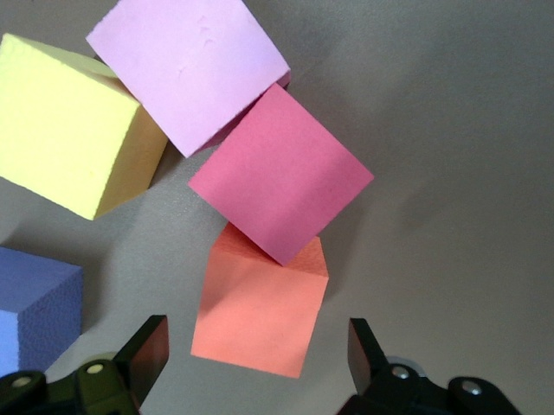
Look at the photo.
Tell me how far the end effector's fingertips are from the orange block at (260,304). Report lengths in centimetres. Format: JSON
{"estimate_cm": 1.6}
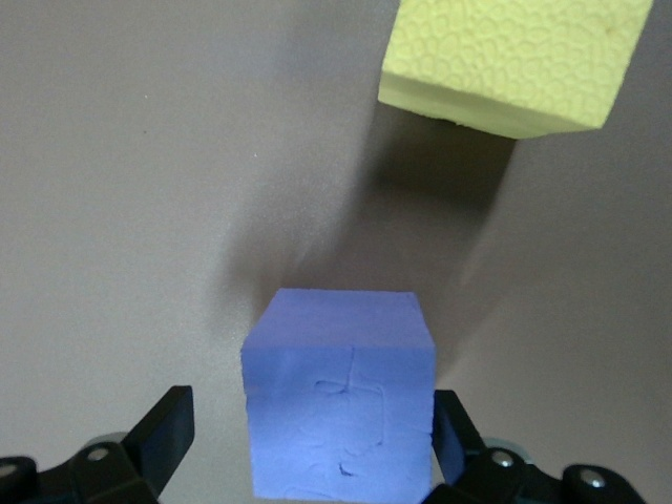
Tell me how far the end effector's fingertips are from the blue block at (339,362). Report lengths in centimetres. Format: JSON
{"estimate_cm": 4.5}
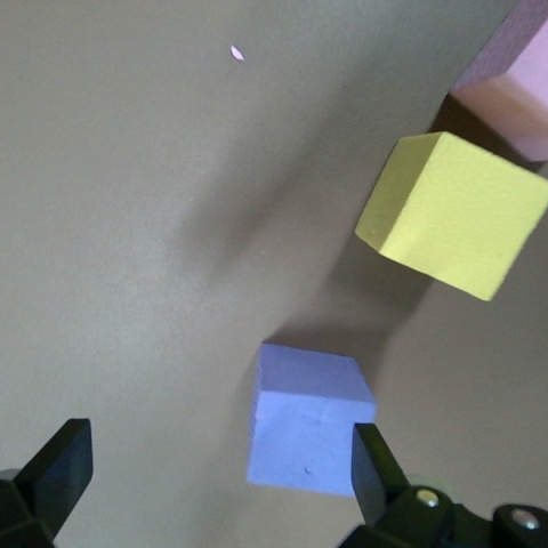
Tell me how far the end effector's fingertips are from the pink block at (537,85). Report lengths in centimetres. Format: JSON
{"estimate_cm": 20.0}
